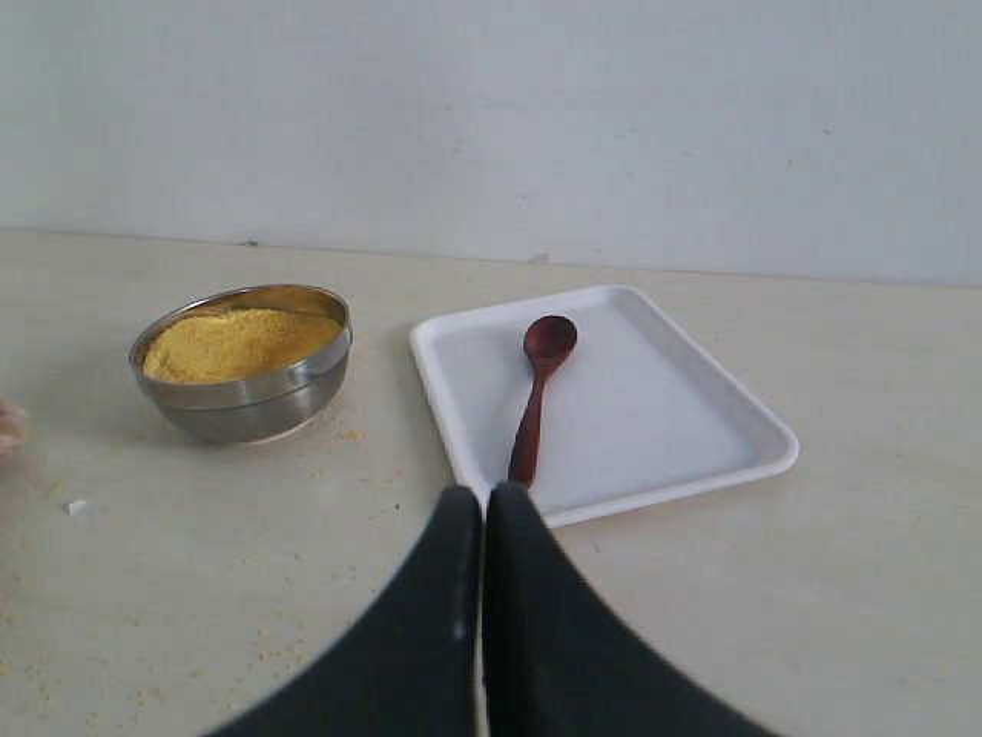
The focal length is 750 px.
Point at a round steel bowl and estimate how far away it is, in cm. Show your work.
Position in the image: (250, 410)
Edge pixels: (143, 391), (351, 339)
Apparent span = sqrt((351 - 143)^2 + (391 - 339)^2) = 214 px
Physical span ≈ 12.7 cm
Distance from the camera = focal length * physical span / apparent span = 750 * 12.7 / 214 = 44.5 cm
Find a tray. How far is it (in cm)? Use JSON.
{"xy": [649, 423], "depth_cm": 48.2}
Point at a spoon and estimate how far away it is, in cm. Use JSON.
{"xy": [550, 337], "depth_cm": 56.2}
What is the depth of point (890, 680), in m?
0.31
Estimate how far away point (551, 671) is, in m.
0.07
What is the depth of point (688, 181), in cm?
63.3
